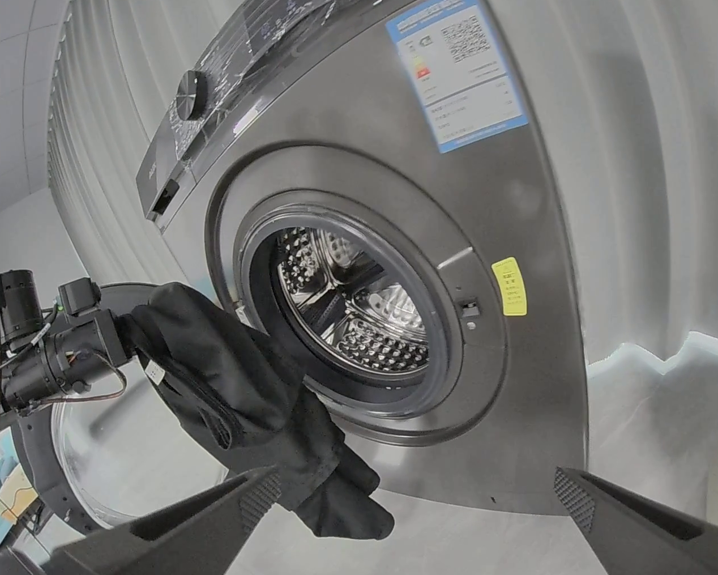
1. What's the z-distance of the point at (409, 93) from the camera?
~0.198 m
2. The point at (256, 299) closer than 0.2 m to the lens? Yes or no?
no
3. Camera-wise, the point at (484, 249) or the point at (448, 503), which is closer?
the point at (484, 249)
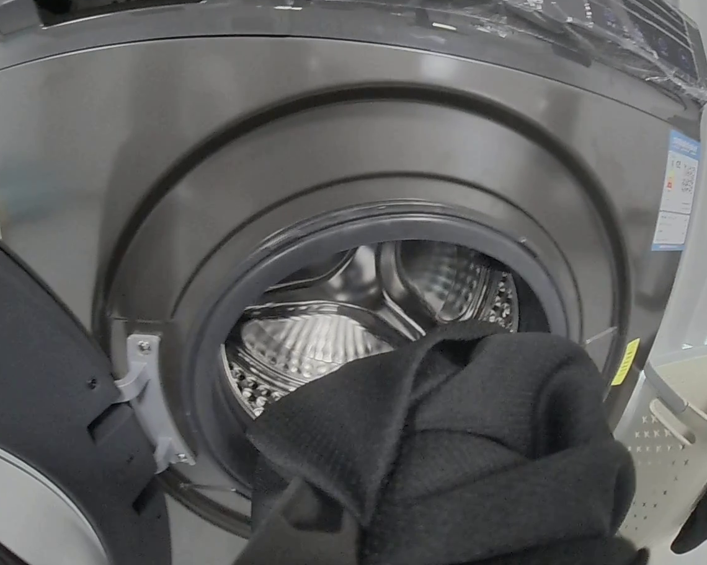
4. What's the z-distance of the point at (652, 267) from the camera?
~0.227 m
5. The point at (423, 151) closer than 0.44 m to the lens? Yes or no?
yes
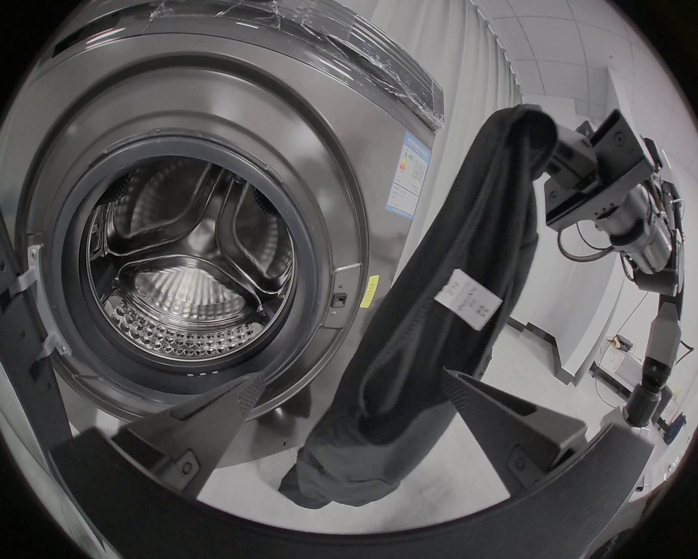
6. What's the z-distance of the point at (260, 177) from the camera?
~0.147 m
7. The point at (335, 109) closer than 0.093 m to the lens? Yes or no?
no
